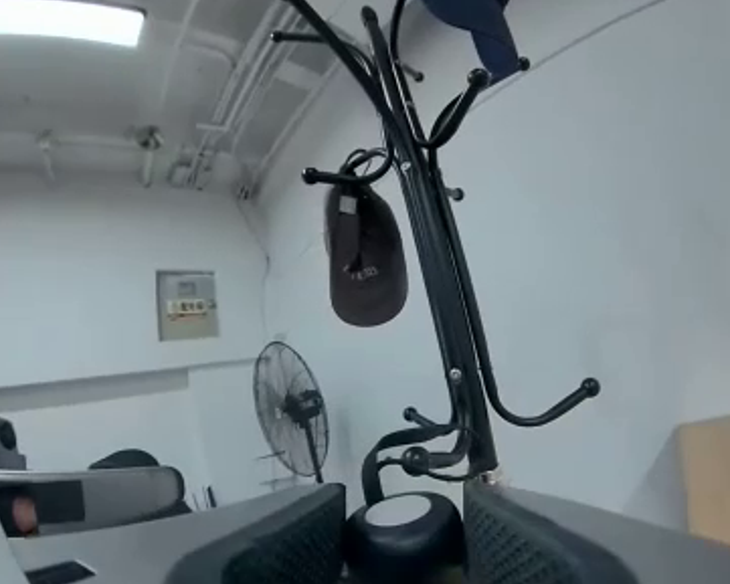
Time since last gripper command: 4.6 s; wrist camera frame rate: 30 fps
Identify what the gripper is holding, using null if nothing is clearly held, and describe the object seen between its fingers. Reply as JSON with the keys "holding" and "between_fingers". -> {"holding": null, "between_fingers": "rounded black object with a light grey oval top"}
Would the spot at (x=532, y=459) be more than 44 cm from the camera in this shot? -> Yes.
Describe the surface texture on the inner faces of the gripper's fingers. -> a raised, bumpy grid pattern
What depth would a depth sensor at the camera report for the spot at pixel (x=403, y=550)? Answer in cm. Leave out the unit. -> 8
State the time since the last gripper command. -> 4.6 s
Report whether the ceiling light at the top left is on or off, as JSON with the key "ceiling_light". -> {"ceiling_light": "on"}
